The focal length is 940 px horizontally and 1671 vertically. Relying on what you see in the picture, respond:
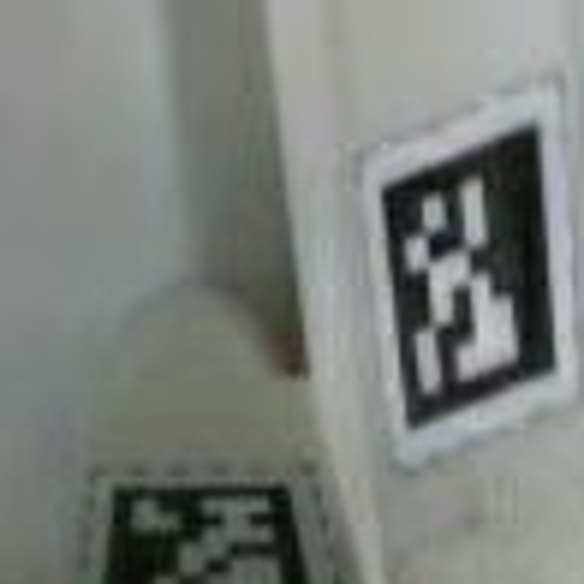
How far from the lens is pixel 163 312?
0.15 metres

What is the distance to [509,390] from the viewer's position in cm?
13.4

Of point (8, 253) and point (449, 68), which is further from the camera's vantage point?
point (8, 253)

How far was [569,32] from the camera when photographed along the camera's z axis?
0.417 feet

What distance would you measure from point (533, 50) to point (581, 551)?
0.04 meters

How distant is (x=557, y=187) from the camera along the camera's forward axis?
0.13 meters

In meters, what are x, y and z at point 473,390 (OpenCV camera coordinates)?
(0.024, 0.008, 0.133)

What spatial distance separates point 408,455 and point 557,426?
0.065 feet

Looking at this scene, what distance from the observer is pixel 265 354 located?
0.482 feet

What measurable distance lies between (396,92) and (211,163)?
0.116 ft

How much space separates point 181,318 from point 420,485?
4.0 cm

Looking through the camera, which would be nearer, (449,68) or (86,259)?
(449,68)

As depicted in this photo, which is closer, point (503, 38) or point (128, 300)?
point (503, 38)

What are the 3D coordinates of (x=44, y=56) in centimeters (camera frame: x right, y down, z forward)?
(-3.9, -2.1, 14.6)

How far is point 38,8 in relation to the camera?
0.474ft

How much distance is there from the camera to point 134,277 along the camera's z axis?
152 millimetres

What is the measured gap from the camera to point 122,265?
152 mm

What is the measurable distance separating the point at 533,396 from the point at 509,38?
27 mm

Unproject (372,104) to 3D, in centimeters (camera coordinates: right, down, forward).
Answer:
(1.0, -1.4, 12.6)

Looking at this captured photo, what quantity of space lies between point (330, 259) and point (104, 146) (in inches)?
1.63

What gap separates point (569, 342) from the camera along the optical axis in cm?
13.3
